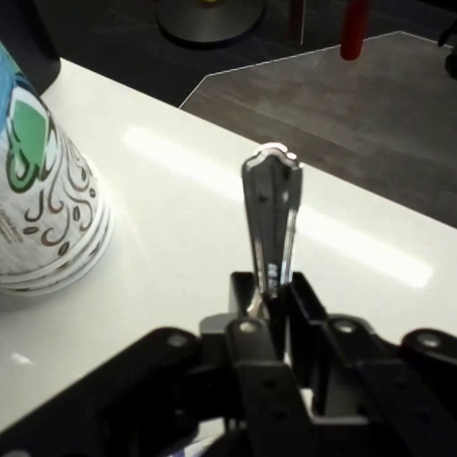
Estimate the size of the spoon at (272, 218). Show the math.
True size ≈ 5.1 cm
Endpoints: (272, 143), (272, 300)
Apparent size = 300 - 143 = 157 px
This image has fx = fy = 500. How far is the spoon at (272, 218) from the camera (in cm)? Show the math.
Depth = focal length × true size / apparent size = 500 × 5.1 / 157 = 16.2 cm
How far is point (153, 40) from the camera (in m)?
1.652
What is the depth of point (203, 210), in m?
0.286
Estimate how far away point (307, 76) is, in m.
1.484
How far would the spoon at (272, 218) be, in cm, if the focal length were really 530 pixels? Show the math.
Depth = focal length × true size / apparent size = 530 × 5.1 / 157 = 17.2 cm
